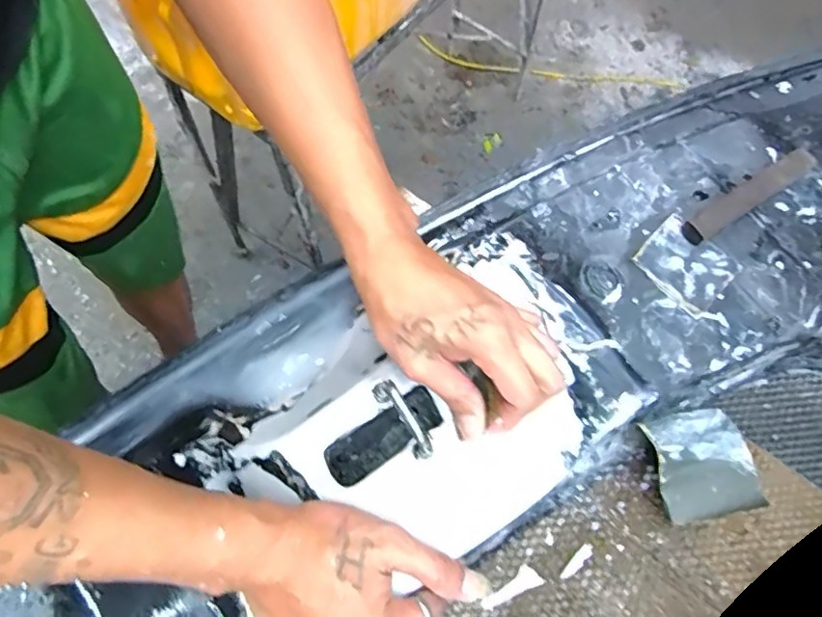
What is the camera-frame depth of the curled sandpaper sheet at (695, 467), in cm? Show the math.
Edge pixels: (686, 411), (719, 517)
True size parallel to the image plane ≈ 8.3 cm
Size in pixels = √((719 − 686)² + (517 − 411)²) = 111 px
Focal length ≈ 540 px
Distance = focal length × true size ÷ size in pixels = 540 × 8.3 ÷ 111 = 40.4 cm
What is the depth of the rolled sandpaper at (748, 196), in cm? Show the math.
Edge pixels: (684, 236), (809, 152)
True size parallel to the image plane ≈ 12.5 cm
Size in pixels = √((809 − 684)² + (236 − 152)²) = 151 px
Distance = focal length × true size ÷ size in pixels = 540 × 12.5 ÷ 151 = 44.7 cm
